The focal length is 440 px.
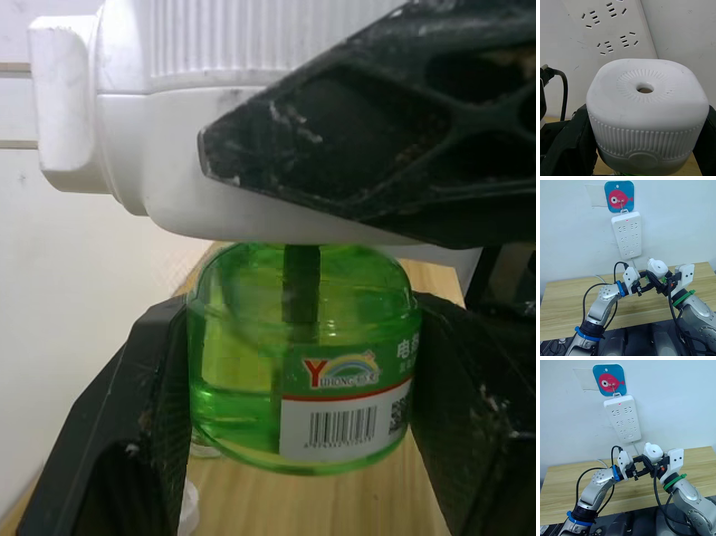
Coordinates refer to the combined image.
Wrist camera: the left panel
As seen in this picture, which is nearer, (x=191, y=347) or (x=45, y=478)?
(x=45, y=478)

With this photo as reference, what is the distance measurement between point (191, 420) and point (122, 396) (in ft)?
0.06

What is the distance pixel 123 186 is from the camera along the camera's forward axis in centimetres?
6.2

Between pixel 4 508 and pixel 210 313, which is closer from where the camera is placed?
pixel 210 313

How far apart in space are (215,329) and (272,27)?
0.04 m

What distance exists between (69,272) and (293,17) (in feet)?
0.79

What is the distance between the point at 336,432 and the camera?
0.07m

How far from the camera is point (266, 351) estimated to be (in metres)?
0.07

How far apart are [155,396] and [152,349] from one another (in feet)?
0.04

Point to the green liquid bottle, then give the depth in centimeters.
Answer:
(303, 369), 6.7 centimeters

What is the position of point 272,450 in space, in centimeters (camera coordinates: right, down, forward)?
(0.1, 2.9, 7.0)

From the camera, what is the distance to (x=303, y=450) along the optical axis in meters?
0.07

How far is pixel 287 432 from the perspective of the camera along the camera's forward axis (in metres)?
0.07

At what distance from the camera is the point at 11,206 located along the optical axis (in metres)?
0.21

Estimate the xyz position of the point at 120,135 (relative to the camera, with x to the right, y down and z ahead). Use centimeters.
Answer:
(-2.0, -1.8, 6.0)

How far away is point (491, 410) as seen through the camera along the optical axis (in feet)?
0.19

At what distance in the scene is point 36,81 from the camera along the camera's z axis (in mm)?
62

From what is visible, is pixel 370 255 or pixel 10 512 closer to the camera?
pixel 370 255
